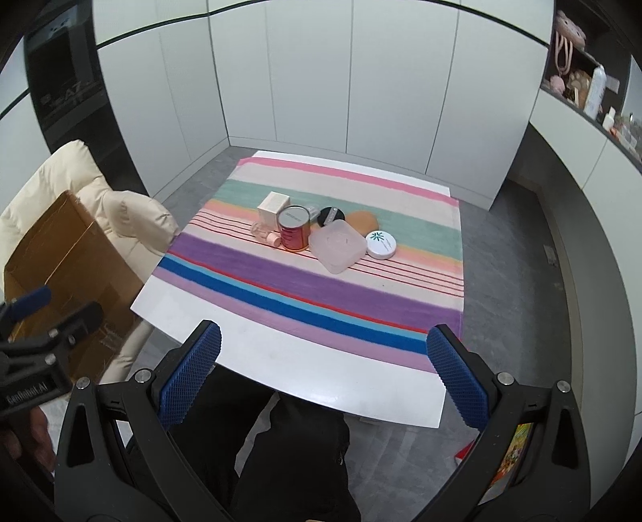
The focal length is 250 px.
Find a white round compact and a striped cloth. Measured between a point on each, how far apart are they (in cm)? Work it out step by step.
White round compact: at (382, 245), depth ≈ 42.4 cm
Striped cloth: at (377, 310), depth ≈ 36.5 cm
Offset across the image ≈ 10.4 cm
Depth offset = 42.4 - 36.5 = 5.9 cm
Distance = sqrt(offset across the image^2 + depth offset^2) = sqrt(10.4^2 + 5.9^2) = 12.0 cm
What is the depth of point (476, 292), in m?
0.89
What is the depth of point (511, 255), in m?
1.00
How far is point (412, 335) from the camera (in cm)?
33.7
